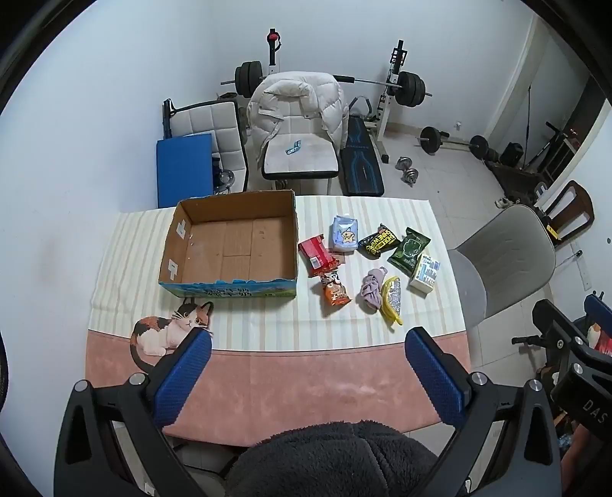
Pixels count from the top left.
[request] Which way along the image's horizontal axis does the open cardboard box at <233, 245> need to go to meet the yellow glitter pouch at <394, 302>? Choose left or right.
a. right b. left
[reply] a
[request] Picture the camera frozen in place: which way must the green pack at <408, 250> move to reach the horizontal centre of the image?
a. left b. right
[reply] a
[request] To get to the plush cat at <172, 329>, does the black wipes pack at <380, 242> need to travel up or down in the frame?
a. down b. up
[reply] a
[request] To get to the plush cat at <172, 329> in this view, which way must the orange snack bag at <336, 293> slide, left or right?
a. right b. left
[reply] b
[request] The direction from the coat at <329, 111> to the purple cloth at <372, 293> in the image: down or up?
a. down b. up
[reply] a
